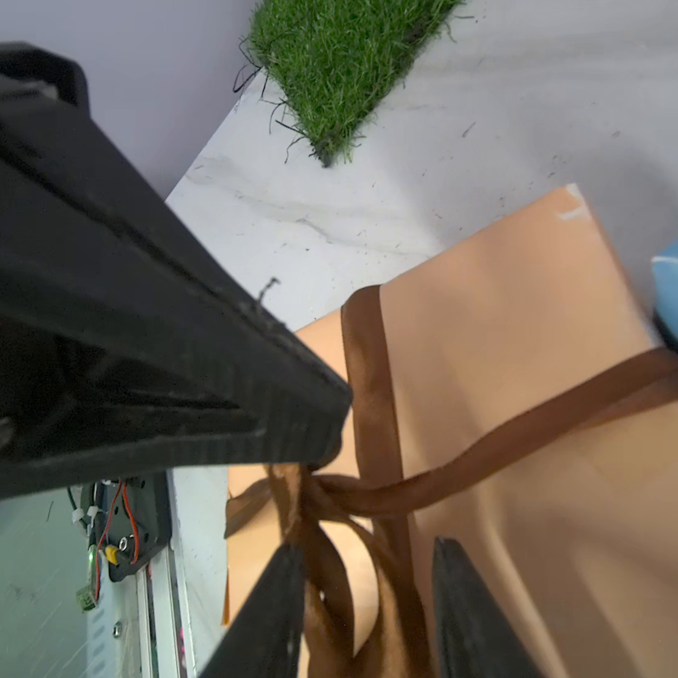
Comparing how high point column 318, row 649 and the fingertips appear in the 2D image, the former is lower.
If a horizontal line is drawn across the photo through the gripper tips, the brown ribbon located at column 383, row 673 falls below it.
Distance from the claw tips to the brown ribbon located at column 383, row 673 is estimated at 3.5 centimeters.
